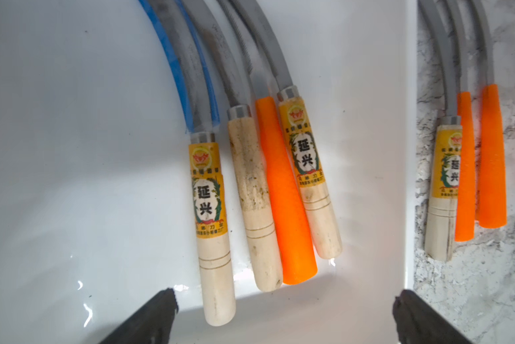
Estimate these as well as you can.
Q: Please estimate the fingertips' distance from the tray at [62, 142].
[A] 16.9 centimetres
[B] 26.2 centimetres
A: [A] 16.9 centimetres
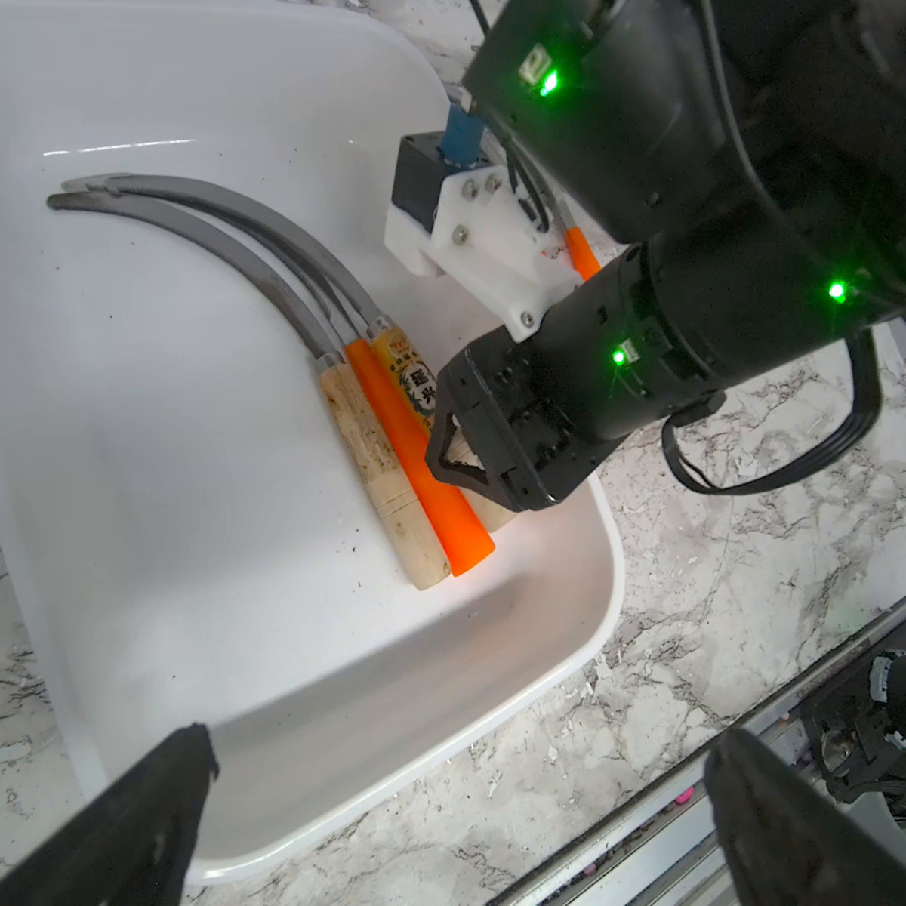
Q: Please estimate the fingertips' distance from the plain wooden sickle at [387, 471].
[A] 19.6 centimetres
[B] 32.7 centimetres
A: [A] 19.6 centimetres
